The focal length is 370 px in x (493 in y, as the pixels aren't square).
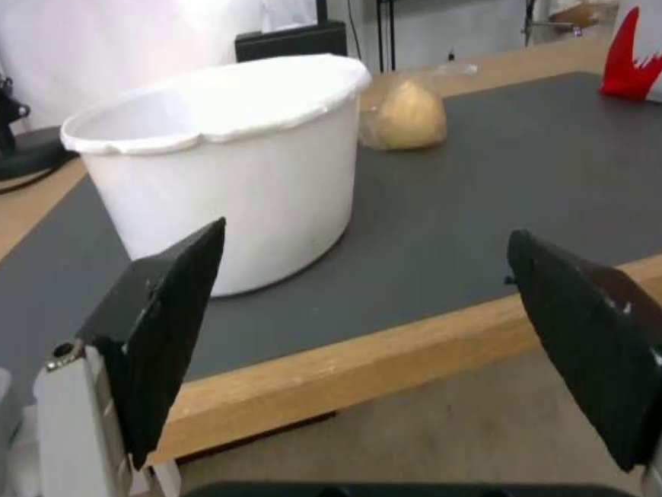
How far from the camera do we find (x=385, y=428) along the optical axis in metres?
1.154

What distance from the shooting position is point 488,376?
49.13 inches

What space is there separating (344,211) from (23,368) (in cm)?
22.9

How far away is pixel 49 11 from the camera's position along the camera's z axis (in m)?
0.674

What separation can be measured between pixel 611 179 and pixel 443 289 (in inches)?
8.41

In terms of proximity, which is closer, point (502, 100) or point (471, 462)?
point (502, 100)

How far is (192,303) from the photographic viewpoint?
107 millimetres

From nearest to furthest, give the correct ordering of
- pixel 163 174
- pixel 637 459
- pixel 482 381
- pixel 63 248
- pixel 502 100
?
pixel 637 459, pixel 163 174, pixel 63 248, pixel 502 100, pixel 482 381

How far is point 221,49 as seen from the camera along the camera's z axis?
0.750 metres

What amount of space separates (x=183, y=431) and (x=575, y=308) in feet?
0.639

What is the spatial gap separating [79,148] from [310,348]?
0.168 meters

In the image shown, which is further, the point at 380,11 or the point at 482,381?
the point at 380,11

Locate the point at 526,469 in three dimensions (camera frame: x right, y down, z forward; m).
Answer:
(0.539, 0.457, 1.011)

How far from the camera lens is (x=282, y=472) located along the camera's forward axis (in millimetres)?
1091

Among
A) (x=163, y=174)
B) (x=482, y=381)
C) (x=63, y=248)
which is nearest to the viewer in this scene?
(x=163, y=174)

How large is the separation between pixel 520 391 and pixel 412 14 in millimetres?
2471

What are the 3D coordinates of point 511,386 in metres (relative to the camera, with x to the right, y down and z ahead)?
(0.595, 0.340, 1.207)

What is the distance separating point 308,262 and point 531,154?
27.5 cm

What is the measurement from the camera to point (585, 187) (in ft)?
1.089

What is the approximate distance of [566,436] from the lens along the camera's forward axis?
3.488ft

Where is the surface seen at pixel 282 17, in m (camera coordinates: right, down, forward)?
(-0.089, -0.322, 0.682)

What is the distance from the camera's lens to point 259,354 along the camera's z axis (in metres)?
0.228
